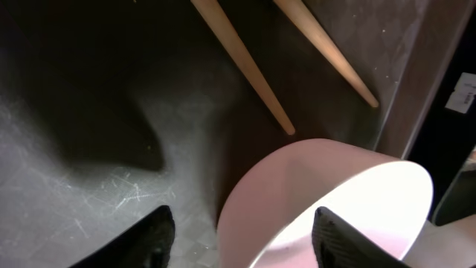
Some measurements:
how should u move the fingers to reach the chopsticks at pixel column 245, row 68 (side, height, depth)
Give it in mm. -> 3 right / 53 up / 30 forward
